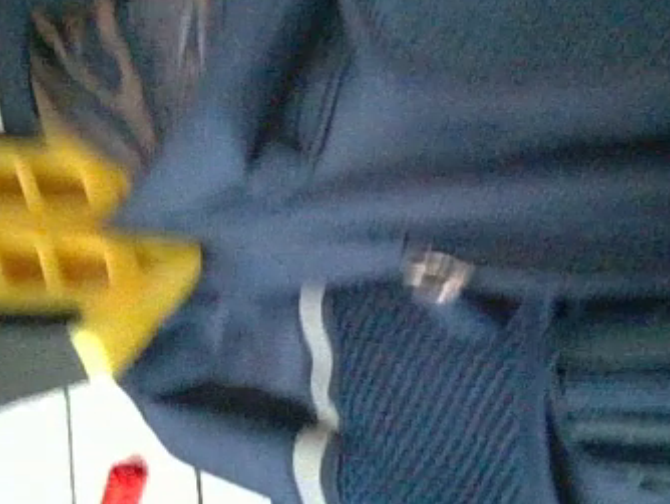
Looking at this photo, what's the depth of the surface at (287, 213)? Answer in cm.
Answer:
15.7 cm
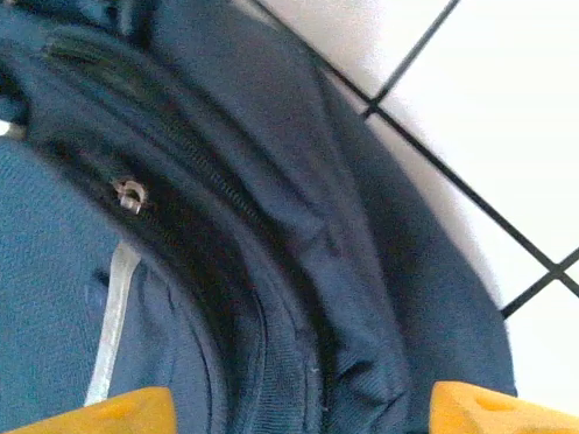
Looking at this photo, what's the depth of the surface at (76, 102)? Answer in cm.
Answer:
18.2 cm
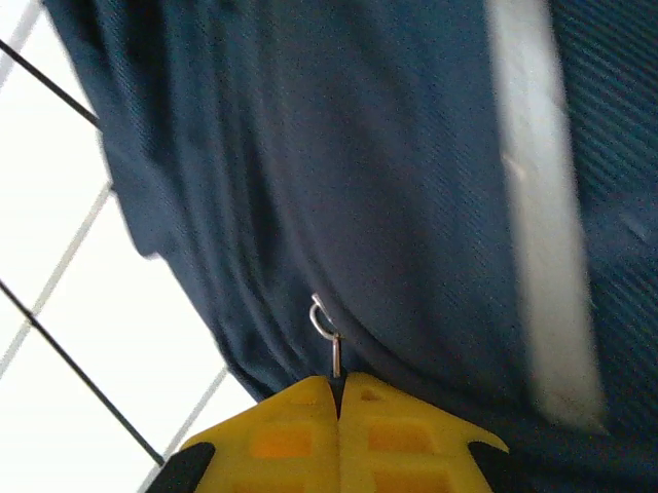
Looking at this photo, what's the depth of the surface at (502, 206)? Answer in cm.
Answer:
10.4 cm
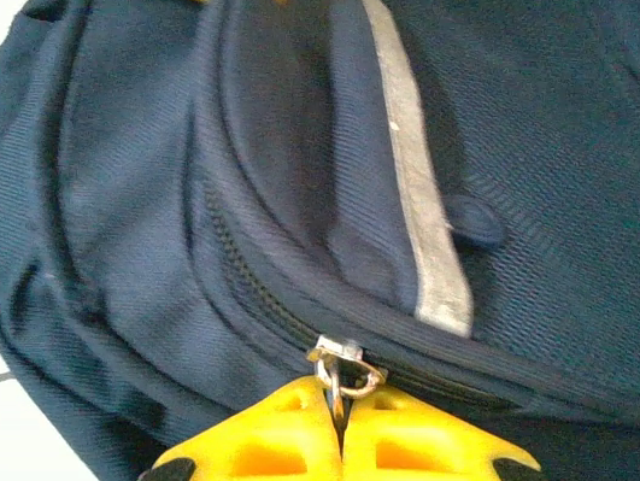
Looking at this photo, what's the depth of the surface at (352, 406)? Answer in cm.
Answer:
7.9 cm
